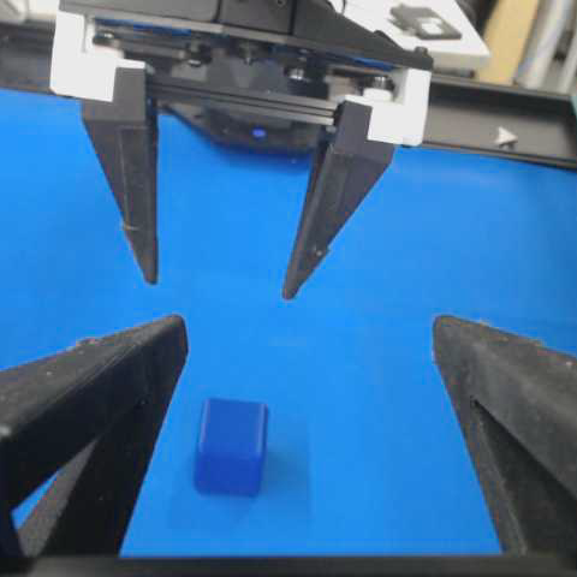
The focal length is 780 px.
depth of the block near x=231, y=446 = 0.43 m
depth of the black rail near x=530, y=114 = 0.93 m
the block near x=231, y=446 longest dimension = 0.05 m
the block near x=231, y=446 - width = 0.04 m
